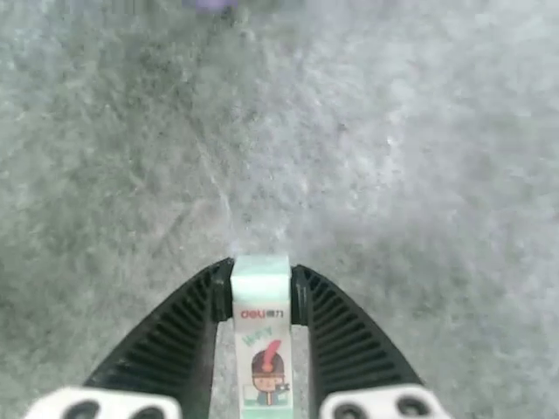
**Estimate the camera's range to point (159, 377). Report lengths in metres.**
0.082 metres

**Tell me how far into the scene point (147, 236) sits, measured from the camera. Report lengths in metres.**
0.185 metres

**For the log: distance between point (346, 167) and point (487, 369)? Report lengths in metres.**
0.127 metres

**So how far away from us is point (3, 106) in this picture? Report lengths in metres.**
0.177 metres

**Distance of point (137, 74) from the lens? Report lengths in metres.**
0.181 metres

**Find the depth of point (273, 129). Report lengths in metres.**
0.188 metres

